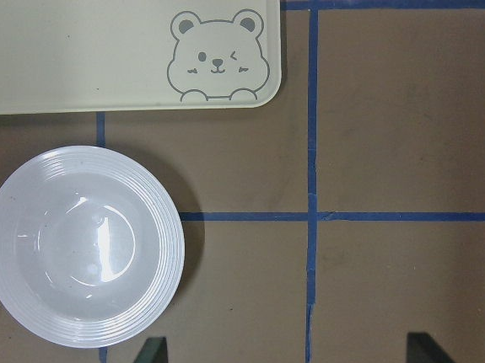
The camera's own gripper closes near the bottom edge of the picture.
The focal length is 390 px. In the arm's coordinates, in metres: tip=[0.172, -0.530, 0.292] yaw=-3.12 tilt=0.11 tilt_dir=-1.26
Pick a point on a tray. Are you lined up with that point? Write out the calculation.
Tray: pixel (86, 75)
Where the gripper would land: (275, 255)
Error right in the image ≈ -0.212 m
Error up in the image ≈ 0.210 m
Image right, in the arm's axes = (cos(yaw), sin(yaw)) = (cos(-3.12), sin(-3.12)) = (-1.000, -0.022)
Image up, in the arm's axes = (-sin(yaw), cos(yaw)) = (0.022, -1.000)
Move = error right × image right + error up × image up = -0.212 × (-1.000, -0.022) + 0.210 × (0.022, -1.000) = (0.217, -0.205) m
Goal = tip + move = (0.172, -0.530) + (0.217, -0.205) = (0.389, -0.735) m
Length of the move = √(0.217² + (-0.205)²) = 0.299 m
Lined up (within 0.02 m)? 0.299 ≥ 0.02, so no
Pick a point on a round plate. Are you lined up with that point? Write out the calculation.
Round plate: pixel (83, 243)
Where the gripper would land: (275, 255)
Error right in the image ≈ -0.221 m
Error up in the image ≈ 0.017 m
Image right, in the arm's axes = (cos(yaw), sin(yaw)) = (cos(-3.12), sin(-3.12)) = (-1.000, -0.022)
Image up, in the arm's axes = (-sin(yaw), cos(yaw)) = (0.022, -1.000)
Move = error right × image right + error up × image up = -0.221 × (-1.000, -0.022) + 0.017 × (0.022, -1.000) = (0.221, -0.012) m
Goal = tip + move = (0.172, -0.530) + (0.221, -0.012) = (0.393, -0.542) m
Length of the move = √(0.221² + (-0.012)²) = 0.221 m
Lined up (within 0.02 m)? 0.221 ≥ 0.02, so no
